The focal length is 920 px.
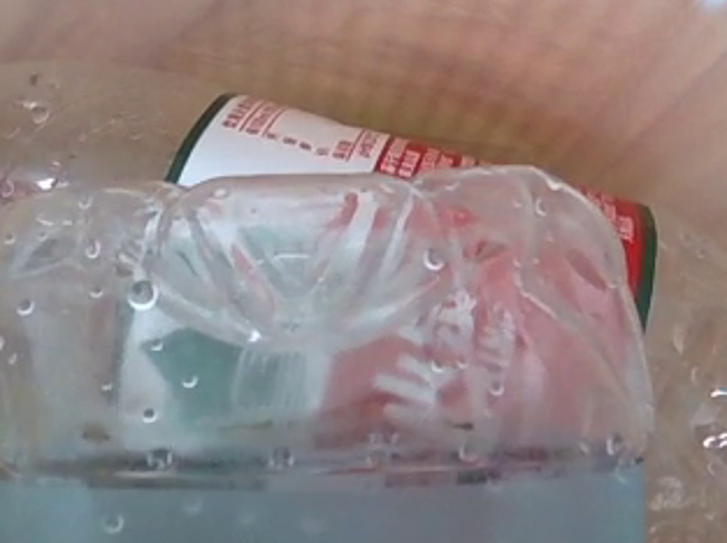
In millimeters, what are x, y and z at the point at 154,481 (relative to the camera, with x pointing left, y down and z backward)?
(14, 14, -58)

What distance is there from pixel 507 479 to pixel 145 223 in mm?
31

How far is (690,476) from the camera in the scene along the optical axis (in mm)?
120

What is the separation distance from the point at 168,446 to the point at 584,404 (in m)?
0.029

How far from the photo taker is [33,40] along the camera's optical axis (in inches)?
5.37

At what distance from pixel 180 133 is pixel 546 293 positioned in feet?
0.240

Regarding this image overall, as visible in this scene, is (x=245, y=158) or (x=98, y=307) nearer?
(x=98, y=307)

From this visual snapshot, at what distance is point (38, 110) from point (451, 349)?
0.304 ft

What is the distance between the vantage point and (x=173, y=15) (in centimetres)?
12.8

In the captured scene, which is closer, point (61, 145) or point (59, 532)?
point (59, 532)

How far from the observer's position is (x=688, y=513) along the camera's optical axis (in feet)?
0.396

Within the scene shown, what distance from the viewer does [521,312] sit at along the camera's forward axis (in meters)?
0.065

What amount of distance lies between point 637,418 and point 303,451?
0.086ft

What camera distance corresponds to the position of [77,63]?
136 millimetres

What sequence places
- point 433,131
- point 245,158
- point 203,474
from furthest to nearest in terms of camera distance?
point 433,131
point 245,158
point 203,474

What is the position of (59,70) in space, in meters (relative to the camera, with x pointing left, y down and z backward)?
(0.045, -0.030, -0.136)

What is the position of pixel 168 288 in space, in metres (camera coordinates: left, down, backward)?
(0.013, 0.001, -0.062)

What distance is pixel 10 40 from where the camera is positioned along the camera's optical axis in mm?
137

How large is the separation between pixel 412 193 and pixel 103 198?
23 mm

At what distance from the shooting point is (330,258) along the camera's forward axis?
0.063 metres

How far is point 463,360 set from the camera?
63mm

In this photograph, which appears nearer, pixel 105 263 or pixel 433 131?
pixel 105 263

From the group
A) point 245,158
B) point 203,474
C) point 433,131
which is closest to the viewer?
point 203,474
